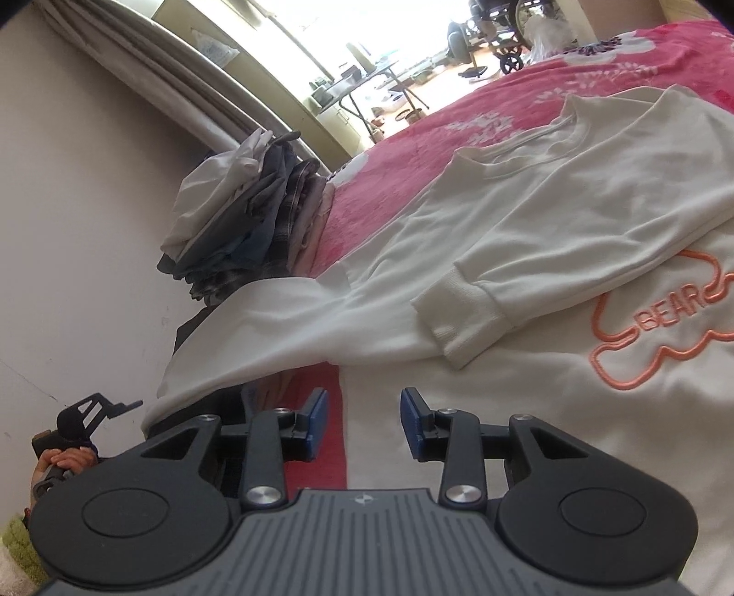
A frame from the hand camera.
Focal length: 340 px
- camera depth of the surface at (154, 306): 117.4 centimeters
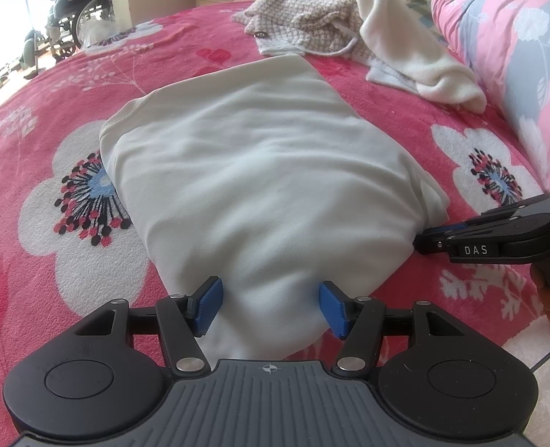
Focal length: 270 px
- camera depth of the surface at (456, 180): 28.0 centimeters
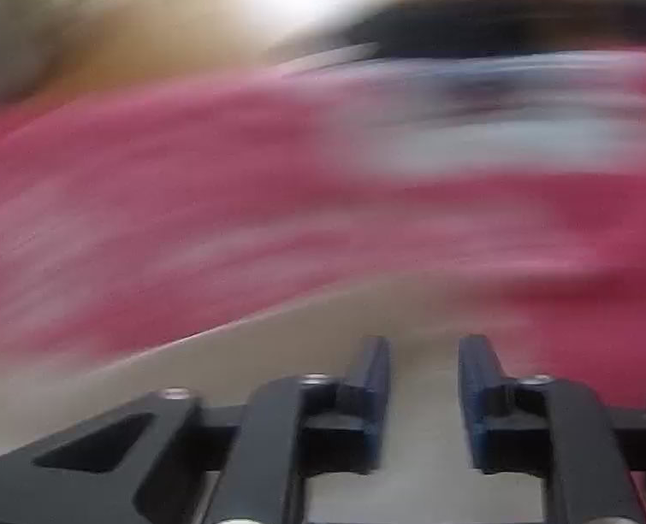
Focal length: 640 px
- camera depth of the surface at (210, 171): 39.1 centimeters
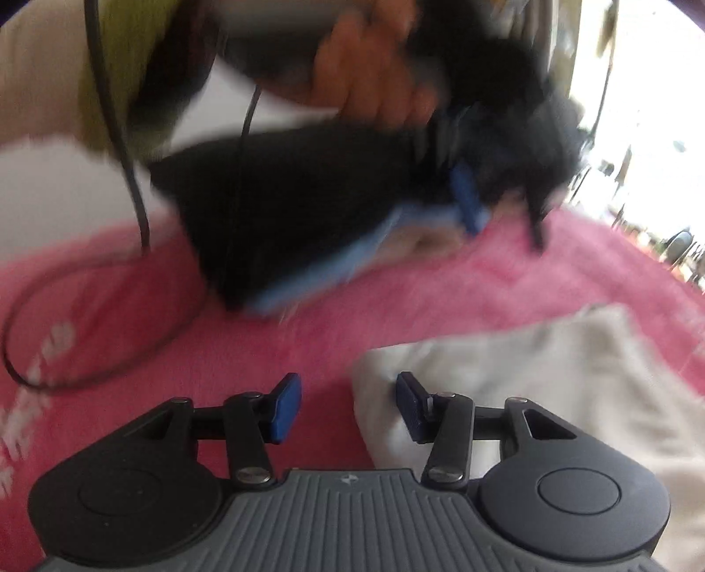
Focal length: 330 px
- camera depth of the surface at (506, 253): 31.3 centimeters
